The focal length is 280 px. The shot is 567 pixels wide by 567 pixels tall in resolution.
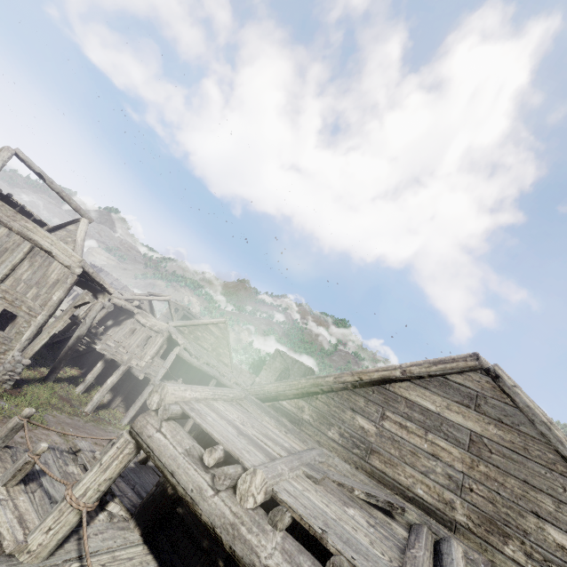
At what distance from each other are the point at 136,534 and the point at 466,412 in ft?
21.5

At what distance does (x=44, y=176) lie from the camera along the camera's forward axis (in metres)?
16.6

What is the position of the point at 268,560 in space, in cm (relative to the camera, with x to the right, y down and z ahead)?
(-16, 298, 304)

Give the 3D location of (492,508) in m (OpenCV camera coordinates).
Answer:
(3.27, 3.53, 4.42)

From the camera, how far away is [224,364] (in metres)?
25.3

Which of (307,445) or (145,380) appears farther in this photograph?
(145,380)

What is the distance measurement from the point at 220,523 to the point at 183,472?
835 millimetres

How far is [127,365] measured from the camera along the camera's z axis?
15.8m

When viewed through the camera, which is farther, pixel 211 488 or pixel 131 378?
pixel 131 378

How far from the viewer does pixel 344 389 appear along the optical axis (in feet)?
20.4

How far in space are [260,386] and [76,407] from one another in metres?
12.9

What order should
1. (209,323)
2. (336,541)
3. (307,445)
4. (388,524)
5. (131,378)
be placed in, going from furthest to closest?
(209,323), (131,378), (307,445), (388,524), (336,541)

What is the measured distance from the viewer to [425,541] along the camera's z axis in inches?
151

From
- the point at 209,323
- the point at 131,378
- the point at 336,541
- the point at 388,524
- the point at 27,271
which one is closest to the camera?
the point at 336,541

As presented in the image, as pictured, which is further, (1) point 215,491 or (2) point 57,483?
(2) point 57,483

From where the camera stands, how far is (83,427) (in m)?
12.4

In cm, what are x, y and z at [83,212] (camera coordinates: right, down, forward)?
(-1287, -447, 1828)

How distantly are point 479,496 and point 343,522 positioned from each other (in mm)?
2627

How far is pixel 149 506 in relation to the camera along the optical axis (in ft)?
18.2

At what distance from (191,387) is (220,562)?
291cm

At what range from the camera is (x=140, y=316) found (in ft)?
73.8

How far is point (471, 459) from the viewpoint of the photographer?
4832 millimetres

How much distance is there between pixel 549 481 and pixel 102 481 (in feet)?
22.4
